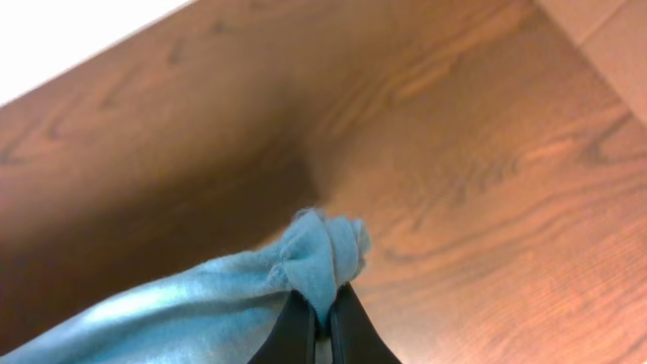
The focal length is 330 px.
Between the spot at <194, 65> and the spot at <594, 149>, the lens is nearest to the spot at <594, 149>.
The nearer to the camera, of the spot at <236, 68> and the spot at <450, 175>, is the spot at <450, 175>.
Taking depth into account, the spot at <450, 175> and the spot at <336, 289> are 16.8 inches apart.
